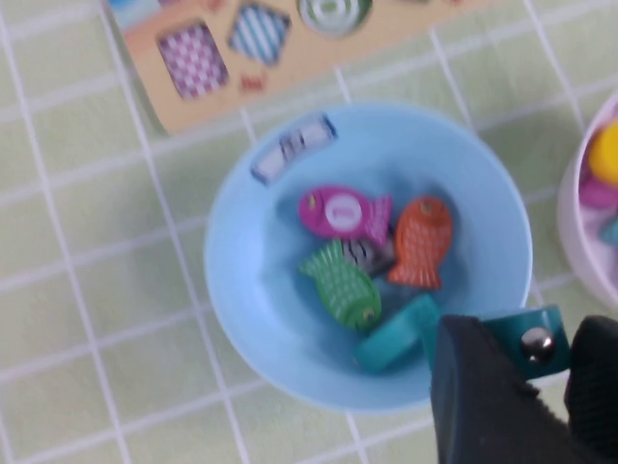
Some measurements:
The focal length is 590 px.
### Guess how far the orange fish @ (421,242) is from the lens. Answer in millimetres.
244

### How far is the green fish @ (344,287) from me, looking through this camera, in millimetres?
241

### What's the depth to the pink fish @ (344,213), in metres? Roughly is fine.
0.25

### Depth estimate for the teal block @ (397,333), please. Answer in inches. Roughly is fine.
9

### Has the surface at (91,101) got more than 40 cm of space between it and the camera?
Nope.

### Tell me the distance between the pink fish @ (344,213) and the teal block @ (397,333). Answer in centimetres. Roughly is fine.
5

